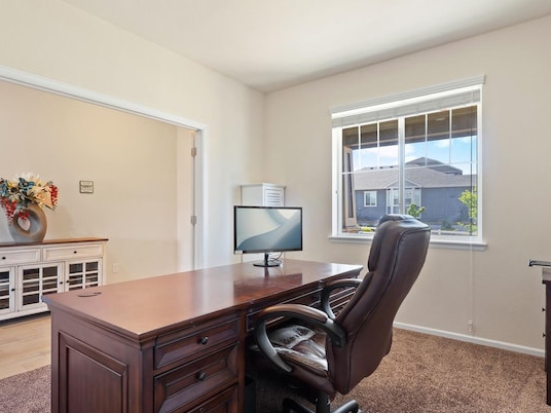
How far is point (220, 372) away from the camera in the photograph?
1.36 m

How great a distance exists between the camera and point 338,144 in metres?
3.82

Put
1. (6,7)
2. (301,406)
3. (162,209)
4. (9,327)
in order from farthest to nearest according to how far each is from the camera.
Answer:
(162,209)
(9,327)
(6,7)
(301,406)

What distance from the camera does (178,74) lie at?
3318mm

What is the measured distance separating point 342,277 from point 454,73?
2.18 metres

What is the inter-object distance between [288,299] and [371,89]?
259 cm

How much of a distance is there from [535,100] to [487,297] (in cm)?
163

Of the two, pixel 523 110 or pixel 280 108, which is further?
pixel 280 108

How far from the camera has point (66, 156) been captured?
13.7 ft

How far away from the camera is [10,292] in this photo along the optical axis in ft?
11.2

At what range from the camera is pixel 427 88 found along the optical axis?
10.2 ft

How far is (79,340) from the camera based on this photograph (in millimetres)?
1333

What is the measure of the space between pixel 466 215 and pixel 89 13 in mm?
3514

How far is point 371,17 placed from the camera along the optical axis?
8.64ft

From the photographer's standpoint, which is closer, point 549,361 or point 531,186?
point 549,361

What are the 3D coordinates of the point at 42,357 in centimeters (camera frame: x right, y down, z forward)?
(-182, 118, 267)

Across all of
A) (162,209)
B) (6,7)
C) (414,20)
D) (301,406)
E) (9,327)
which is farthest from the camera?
(162,209)

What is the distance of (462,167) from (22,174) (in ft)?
15.0

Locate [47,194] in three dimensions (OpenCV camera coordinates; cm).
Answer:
(-256, -13, 387)

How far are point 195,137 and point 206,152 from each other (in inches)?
8.2

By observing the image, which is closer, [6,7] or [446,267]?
[6,7]

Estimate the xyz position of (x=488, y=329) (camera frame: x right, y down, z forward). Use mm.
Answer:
(1793, 1034, 2786)

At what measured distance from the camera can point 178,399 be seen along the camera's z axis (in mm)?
1198
